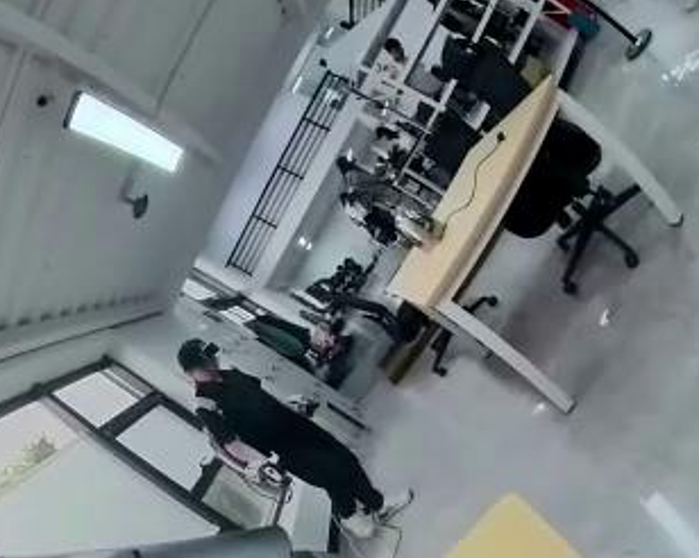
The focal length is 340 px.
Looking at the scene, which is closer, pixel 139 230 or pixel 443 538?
pixel 443 538

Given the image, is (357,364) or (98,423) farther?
(357,364)

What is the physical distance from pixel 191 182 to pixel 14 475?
352.6cm

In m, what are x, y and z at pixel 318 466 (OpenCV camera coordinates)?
(-0.105, 0.938, 1.601)

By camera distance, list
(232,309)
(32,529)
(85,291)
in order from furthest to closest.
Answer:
(232,309) > (85,291) > (32,529)

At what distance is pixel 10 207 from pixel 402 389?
2.940m

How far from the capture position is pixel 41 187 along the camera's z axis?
1746mm

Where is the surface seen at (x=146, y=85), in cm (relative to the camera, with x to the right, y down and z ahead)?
(-142.4, -166.2, 240.0)

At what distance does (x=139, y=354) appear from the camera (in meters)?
2.637

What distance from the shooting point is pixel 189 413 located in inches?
105.66

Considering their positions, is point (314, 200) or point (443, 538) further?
point (314, 200)

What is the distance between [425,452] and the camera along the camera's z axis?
1775 millimetres

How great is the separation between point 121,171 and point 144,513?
2839 millimetres

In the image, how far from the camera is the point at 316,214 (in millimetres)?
4280

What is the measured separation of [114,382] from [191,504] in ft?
4.812

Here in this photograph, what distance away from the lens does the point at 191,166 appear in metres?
3.600

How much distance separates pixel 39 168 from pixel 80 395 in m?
1.861

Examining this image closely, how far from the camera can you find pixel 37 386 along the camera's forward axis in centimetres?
186.7

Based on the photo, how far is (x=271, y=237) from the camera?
430.1 centimetres

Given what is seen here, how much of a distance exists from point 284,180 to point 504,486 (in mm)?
3868

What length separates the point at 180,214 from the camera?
3870 millimetres

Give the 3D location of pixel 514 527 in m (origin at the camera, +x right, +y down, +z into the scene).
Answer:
(0.204, 0.248, 0.328)

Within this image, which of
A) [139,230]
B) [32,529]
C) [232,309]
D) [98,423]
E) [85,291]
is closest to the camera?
[32,529]
